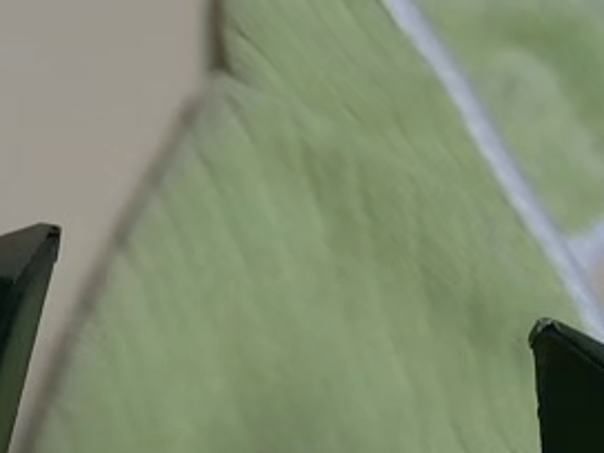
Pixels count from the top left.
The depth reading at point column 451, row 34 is 29.6 centimeters.
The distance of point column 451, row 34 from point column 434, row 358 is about 11.8 centimeters.
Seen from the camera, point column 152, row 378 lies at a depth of 20.0 centimeters.
